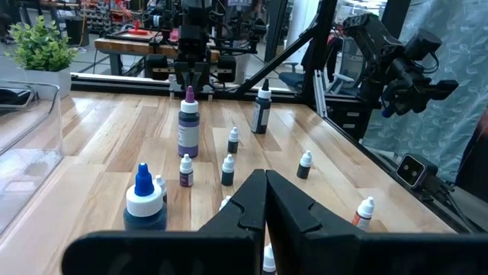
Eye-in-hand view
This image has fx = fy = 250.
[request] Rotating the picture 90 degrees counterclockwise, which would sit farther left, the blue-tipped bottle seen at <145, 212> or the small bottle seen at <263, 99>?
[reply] The small bottle.
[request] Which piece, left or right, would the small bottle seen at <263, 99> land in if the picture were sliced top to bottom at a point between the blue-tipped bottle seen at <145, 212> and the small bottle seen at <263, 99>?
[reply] Right.
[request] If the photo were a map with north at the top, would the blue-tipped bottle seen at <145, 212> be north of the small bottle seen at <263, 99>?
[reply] No.
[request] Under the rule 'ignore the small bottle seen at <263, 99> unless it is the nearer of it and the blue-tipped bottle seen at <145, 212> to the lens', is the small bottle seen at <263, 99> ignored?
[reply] Yes.
